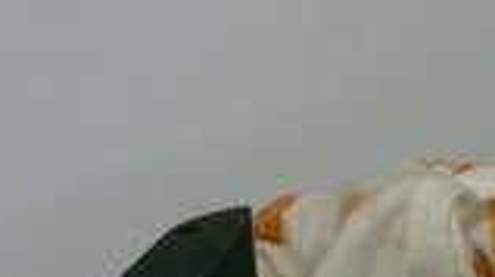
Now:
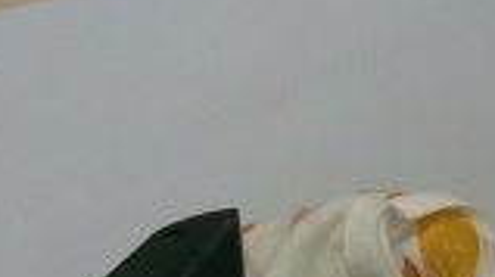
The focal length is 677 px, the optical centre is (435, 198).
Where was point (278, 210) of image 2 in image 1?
[322, 168]
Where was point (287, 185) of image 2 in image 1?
[332, 134]
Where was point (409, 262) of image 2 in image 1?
[479, 253]
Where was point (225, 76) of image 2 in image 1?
[261, 1]
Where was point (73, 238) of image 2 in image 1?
[92, 195]
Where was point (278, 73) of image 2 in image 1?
out of view
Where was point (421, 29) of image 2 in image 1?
out of view
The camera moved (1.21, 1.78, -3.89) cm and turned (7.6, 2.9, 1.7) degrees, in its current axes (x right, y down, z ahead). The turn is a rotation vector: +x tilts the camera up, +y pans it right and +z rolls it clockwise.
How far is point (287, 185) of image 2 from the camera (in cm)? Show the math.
In image 1: (332, 134)
Lens distortion: small
Corrected for the turn = (332, 134) rotated by (-7.6, -2.9, -1.7) degrees = (296, 227)
Parallax in y = 227 - 185 = 42 px
Pixels from centre = 227 - 198 = 29 px
Depth = (focal length × move down - pixels from centre × move ahead) / parallax = (677 × 1.78 - 29 × (-3.89)) / 42 = (1205.06 - (-112.81)) / 42 = 1317.87 / 42 = 31.4 cm
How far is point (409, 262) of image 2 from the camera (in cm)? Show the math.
In image 1: (479, 253)
Lens distortion: small
Corrected for the turn = (479, 253) rotated by (-7.6, -2.9, -1.7) degrees = (448, 344)
Parallax in y = 344 - 262 = 82 px
Pixels from centre = 344 - 198 = 146 px
Depth = (focal length × move down - pixels from centre × move ahead) / parallax = (677 × 1.78 - 146 × (-3.89)) / 82 = (1205.06 - (-567.94)) / 82 = 1773 / 82 = 21.6 cm
